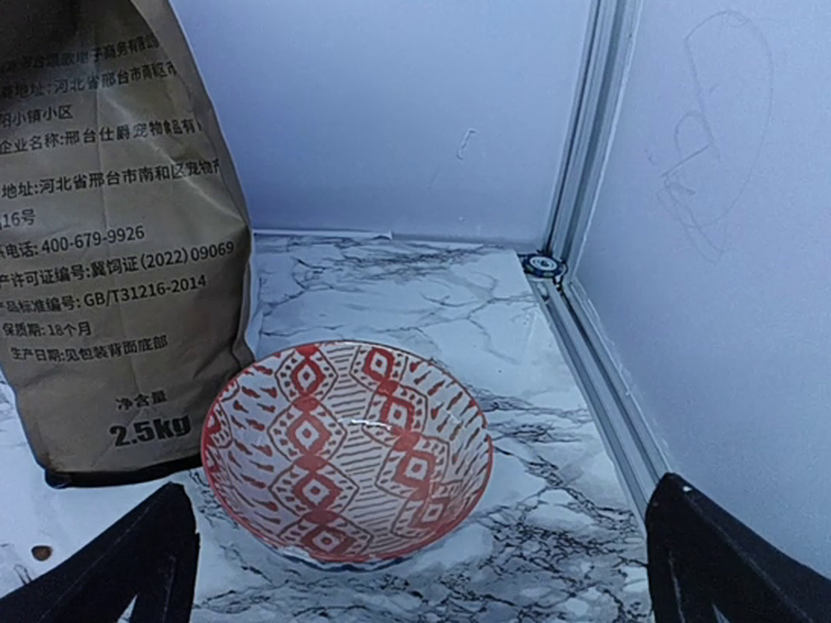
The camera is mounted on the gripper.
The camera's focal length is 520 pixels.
The gripper's vertical error to the paper dog-food bag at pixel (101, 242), expressed in its own frame, is 1.8 cm up.
Relative to the jaws, the side-to-side position of the paper dog-food bag is 11.7 cm left.
The off-center distance of the red-patterned bowl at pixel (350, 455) from the gripper centerline is 3.4 cm left.
